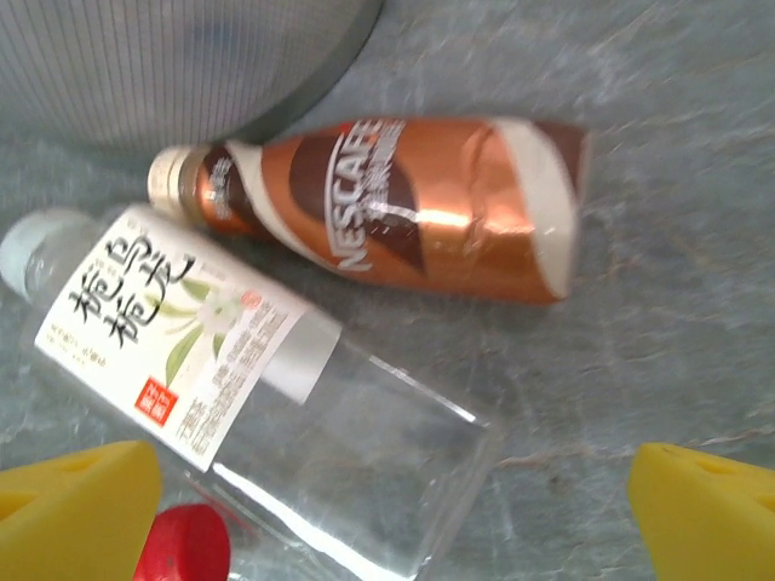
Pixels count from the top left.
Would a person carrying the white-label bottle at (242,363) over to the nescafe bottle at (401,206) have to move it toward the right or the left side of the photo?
Right
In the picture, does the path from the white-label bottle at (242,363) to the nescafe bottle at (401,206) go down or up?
Up
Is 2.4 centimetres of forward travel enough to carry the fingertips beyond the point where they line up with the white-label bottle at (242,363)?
No
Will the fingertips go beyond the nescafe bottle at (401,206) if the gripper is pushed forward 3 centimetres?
No
